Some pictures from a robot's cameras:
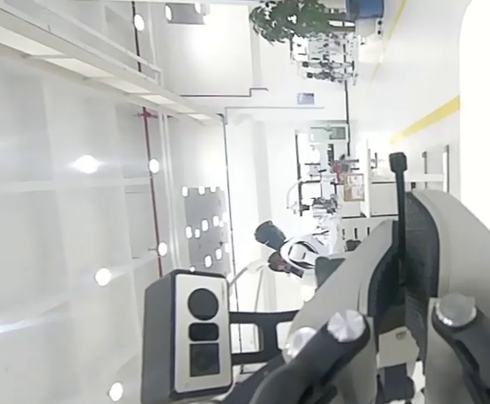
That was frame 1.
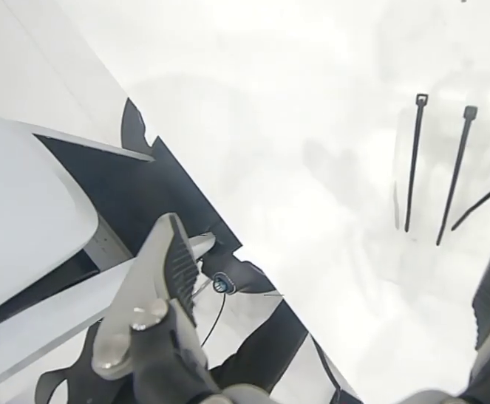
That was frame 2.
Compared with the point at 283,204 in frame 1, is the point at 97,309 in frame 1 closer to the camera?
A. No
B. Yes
B
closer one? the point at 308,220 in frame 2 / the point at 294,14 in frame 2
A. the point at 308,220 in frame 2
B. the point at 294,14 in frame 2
B
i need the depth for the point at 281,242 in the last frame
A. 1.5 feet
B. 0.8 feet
B
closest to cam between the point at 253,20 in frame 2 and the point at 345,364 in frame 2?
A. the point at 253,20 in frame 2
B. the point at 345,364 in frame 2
A
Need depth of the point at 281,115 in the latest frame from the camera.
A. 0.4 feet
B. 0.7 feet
B
